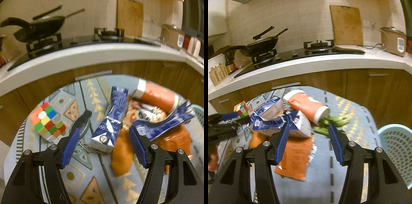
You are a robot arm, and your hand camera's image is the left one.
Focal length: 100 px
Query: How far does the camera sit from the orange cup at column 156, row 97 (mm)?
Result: 197 millimeters
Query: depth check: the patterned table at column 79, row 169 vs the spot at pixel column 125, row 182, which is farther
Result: The patterned table at column 79, row 169
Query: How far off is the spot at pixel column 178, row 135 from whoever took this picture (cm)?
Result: 14.1 centimeters
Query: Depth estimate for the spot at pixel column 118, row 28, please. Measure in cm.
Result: 69.9 centimeters
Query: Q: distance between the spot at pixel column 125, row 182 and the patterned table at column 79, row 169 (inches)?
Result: 3.5 inches
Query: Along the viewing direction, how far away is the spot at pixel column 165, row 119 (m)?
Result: 0.135 meters
